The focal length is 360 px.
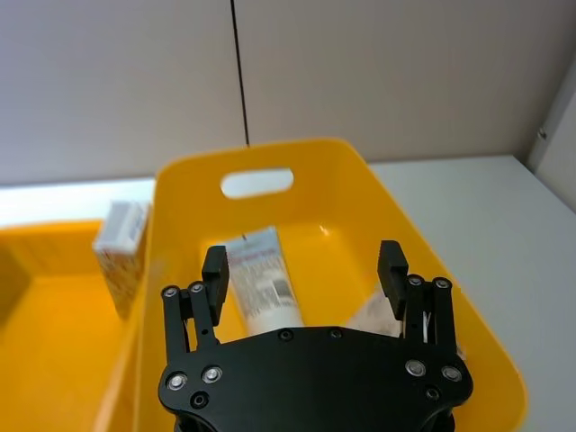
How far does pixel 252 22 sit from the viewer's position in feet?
1.285

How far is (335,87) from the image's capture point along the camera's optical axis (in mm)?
449

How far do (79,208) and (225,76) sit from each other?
0.874 ft

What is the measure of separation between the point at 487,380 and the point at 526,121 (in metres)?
0.424

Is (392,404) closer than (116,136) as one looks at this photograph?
Yes

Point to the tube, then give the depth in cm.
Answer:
(266, 283), 33.2 cm

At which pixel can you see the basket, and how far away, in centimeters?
(181, 172), 33.5 centimeters

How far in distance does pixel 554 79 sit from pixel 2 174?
765 millimetres

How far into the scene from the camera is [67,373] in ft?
0.979

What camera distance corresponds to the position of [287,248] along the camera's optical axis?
1.309 ft

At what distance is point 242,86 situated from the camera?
450 mm

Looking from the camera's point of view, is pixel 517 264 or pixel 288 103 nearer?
pixel 517 264

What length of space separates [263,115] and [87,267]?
278 millimetres

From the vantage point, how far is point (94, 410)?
278 mm

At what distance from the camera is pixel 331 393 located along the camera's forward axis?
0.328 feet

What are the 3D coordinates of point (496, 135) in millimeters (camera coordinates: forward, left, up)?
(497, -293, 112)

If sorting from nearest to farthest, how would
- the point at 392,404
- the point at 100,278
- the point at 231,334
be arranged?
1. the point at 392,404
2. the point at 231,334
3. the point at 100,278

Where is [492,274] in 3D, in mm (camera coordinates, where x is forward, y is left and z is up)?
(360, -209, -62)

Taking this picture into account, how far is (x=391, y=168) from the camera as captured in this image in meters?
0.518
